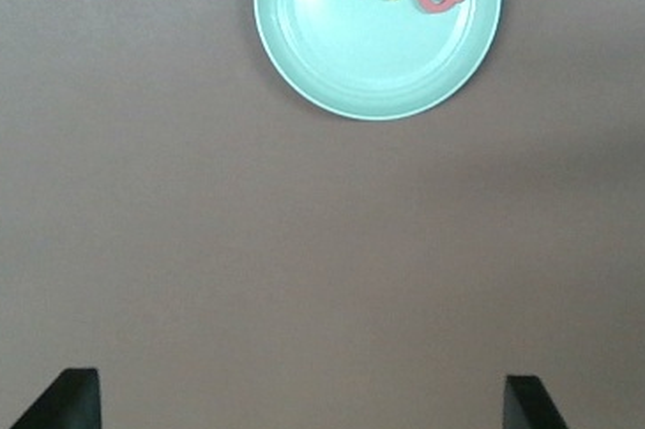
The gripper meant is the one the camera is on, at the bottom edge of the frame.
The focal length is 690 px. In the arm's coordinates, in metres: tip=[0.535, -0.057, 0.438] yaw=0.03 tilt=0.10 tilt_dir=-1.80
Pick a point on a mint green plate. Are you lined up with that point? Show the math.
Mint green plate: at (370, 55)
Spot straight below the gripper: (347, 130)
Offset right in the image ≈ 0.020 m
Offset up in the image ≈ 0.065 m
Image right, in the arm's axes = (cos(yaw), sin(yaw)) = (cos(0.03), sin(0.03)) = (1.000, 0.030)
Image up, in the arm's axes = (-sin(yaw), cos(yaw)) = (-0.030, 1.000)
Move = offset right × image right + offset up × image up = 0.020 × (1.000, 0.030) + 0.065 × (-0.030, 1.000) = (0.018, 0.066) m
New position = tip + move = (0.535, -0.057) + (0.018, 0.066) = (0.553, 0.009) m
Length of the move = √(0.018² + 0.066²) = 0.068 m
Lined up (within 0.02 m)? 0.068 ≥ 0.02, so no
